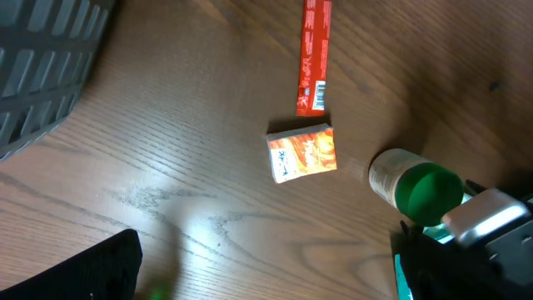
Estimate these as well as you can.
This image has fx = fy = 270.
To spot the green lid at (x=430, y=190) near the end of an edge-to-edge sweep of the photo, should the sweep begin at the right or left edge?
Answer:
Left
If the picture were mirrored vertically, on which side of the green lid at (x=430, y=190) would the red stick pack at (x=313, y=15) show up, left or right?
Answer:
Left
